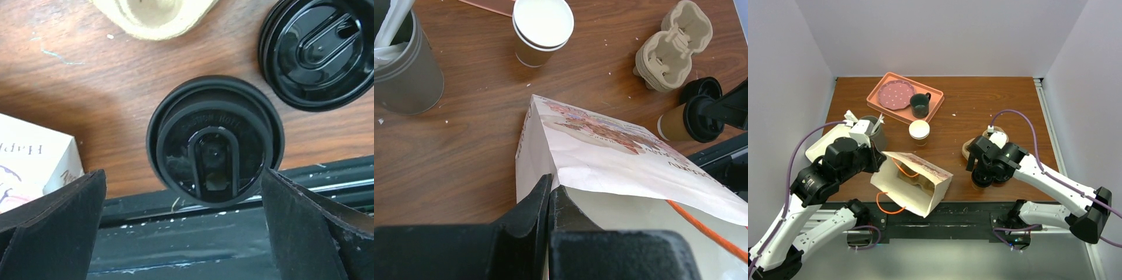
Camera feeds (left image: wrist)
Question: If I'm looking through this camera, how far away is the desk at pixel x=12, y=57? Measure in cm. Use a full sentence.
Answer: The distance from the camera to the desk at pixel x=12, y=57 is 27.2 cm.

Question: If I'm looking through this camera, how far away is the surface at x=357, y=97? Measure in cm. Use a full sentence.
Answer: The distance from the camera to the surface at x=357, y=97 is 21.8 cm.

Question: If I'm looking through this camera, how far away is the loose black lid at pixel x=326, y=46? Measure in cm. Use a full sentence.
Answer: The distance from the camera to the loose black lid at pixel x=326, y=46 is 21.3 cm.

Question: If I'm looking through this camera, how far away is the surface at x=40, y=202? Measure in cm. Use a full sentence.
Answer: The distance from the camera to the surface at x=40, y=202 is 9.9 cm.

